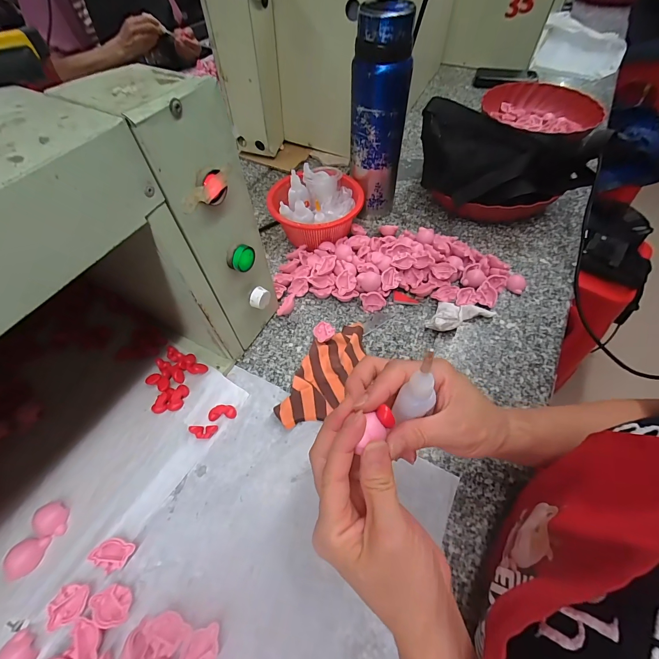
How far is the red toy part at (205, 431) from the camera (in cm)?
36.9
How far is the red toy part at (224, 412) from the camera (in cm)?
38.3
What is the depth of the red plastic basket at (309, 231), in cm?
53.0
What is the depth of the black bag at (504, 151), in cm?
50.8
